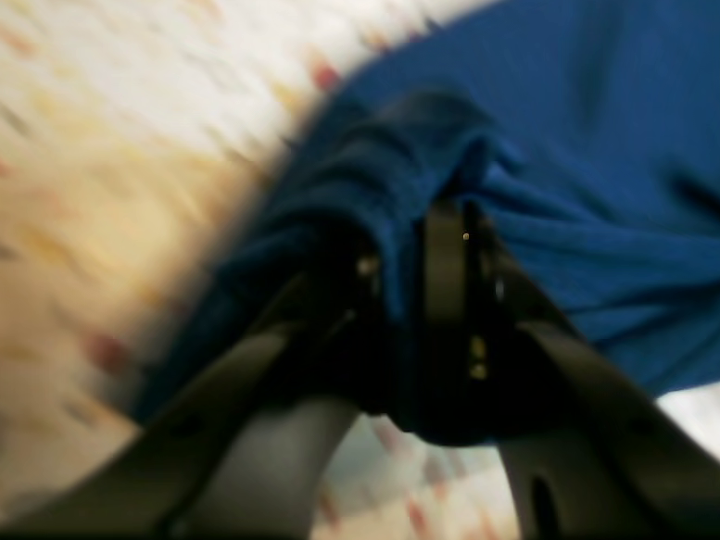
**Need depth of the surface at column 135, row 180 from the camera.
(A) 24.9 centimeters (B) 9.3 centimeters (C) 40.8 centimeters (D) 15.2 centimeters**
A

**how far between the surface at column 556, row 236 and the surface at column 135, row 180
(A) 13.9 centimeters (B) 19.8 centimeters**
B

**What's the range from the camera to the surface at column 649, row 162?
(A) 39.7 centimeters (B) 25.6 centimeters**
B

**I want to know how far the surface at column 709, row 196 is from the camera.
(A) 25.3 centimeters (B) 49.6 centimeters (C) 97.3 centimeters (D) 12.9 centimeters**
A

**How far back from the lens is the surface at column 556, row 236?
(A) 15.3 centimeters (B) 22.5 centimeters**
B

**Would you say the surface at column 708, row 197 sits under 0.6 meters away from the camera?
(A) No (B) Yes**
B

